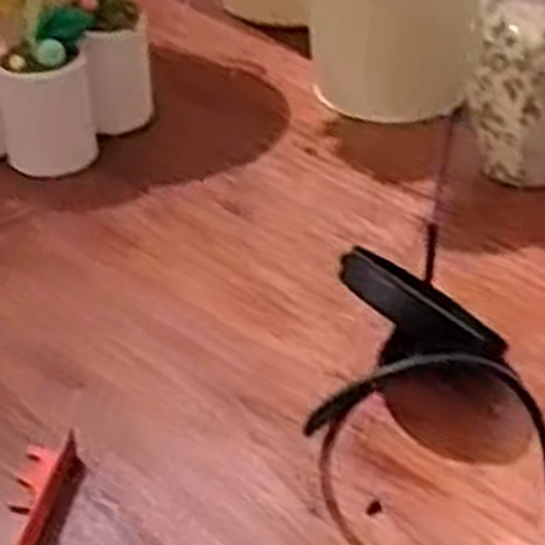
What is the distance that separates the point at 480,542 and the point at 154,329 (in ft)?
0.744

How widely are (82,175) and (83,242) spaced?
112 mm

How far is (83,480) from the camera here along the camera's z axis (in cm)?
53.6

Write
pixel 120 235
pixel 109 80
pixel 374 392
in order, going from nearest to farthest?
pixel 374 392 < pixel 120 235 < pixel 109 80

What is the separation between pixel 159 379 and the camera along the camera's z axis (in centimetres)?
60.3

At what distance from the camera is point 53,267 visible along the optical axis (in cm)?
68.9

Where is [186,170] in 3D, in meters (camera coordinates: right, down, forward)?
(-0.064, -0.075, 0.829)

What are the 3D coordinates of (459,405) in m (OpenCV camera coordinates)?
(0.095, 0.068, 0.572)

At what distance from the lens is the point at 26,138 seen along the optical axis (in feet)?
2.581

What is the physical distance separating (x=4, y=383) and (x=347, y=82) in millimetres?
393

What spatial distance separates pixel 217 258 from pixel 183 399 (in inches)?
4.95

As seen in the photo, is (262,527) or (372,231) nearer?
(262,527)

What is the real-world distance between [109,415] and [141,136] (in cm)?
31.5

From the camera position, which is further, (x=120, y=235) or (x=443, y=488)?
(x=120, y=235)

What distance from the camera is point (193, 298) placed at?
65.7cm

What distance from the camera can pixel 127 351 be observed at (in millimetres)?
622

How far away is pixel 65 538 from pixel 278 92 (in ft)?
1.561

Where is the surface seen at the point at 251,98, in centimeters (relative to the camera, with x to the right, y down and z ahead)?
(-1.6, -13.4, 86.9)

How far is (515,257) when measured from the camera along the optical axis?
27.59 inches

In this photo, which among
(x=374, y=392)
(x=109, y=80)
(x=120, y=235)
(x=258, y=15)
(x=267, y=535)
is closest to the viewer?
(x=267, y=535)

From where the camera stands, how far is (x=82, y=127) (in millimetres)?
812

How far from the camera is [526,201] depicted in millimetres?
777

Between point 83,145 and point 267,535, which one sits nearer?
point 267,535
